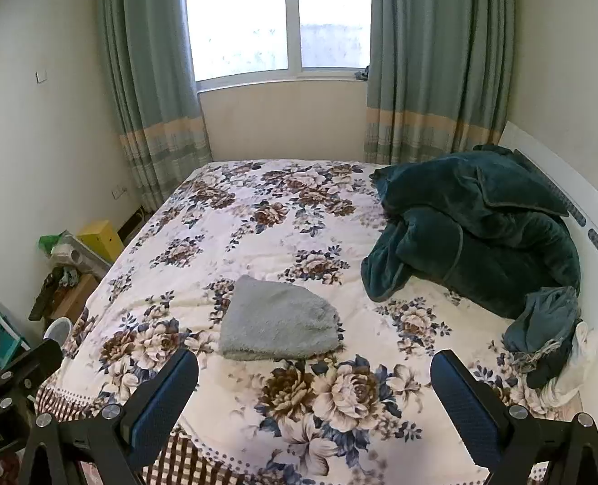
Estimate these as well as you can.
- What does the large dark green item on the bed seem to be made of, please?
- It seems to be made of a soft, plush fabric.
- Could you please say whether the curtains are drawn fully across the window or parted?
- The curtains are parted, leaving the middle of the window uncovered.
- Please estimate how far the spot seen at (542, 321) lies from the spot at pixel (159, 174). In feet, please. A rough figure will do.
- About 9 ft.
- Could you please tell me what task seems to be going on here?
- The robot seems to be tidying or folding fabric items on a bed.
